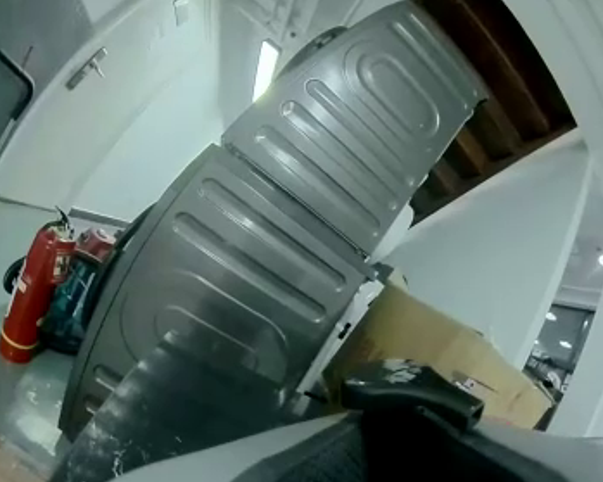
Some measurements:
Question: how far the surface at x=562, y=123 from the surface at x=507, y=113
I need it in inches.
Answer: Around 15.8 in, point to point.

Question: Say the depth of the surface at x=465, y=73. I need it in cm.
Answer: Its depth is about 77.3 cm.

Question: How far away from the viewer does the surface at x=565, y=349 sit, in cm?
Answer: Roughly 216.6 cm from the viewpoint.

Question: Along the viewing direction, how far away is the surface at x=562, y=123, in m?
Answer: Somewhere near 1.142 m.

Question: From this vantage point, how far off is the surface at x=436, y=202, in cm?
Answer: 191.6 cm from the camera.

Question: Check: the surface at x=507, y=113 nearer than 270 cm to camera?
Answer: yes

